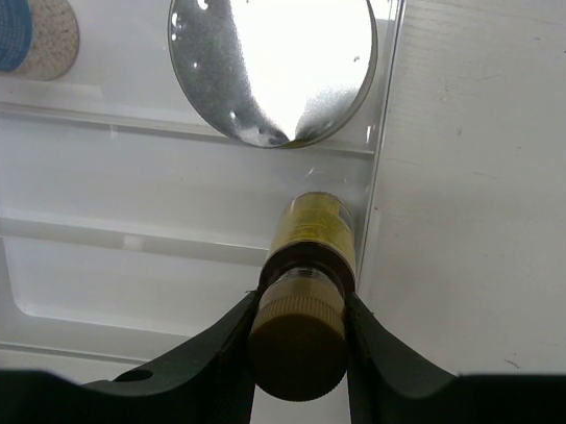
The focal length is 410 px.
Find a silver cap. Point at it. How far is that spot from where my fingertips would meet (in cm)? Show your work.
Where the fingertips would meet: pixel (304, 301), depth ≈ 14.9 cm
Silver cap: pixel (272, 68), depth ≈ 11.2 cm
Ahead = object depth - fingertip depth = 11.2 - 14.9 = -3.7 cm
Right of the fingertips ≈ -0.7 cm
Down from the fingertips ≈ -6.8 cm
Distance = √(ahead² + right² + down²) = √((-3.7)² + (-0.7)² + (-6.8)²) = 7.8 cm
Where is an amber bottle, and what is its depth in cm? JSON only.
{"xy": [313, 223], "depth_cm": 17.2}
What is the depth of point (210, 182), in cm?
27.8
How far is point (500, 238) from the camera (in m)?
0.291
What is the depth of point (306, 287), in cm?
12.5
